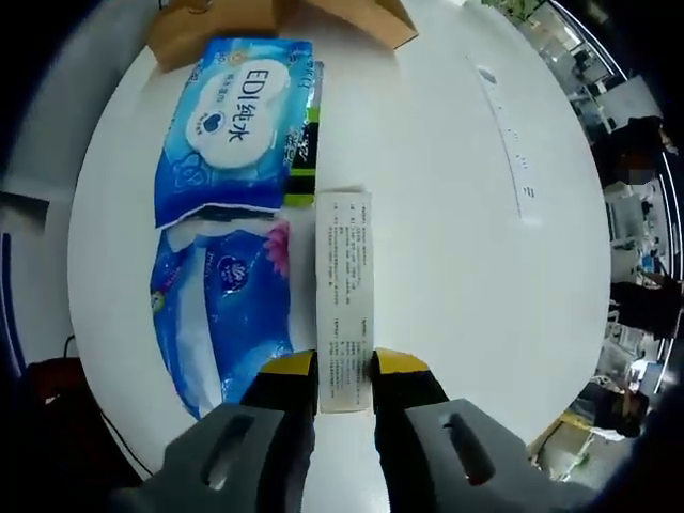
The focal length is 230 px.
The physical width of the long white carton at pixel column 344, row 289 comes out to 3 cm.
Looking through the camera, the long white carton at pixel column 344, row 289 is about 11 cm away.
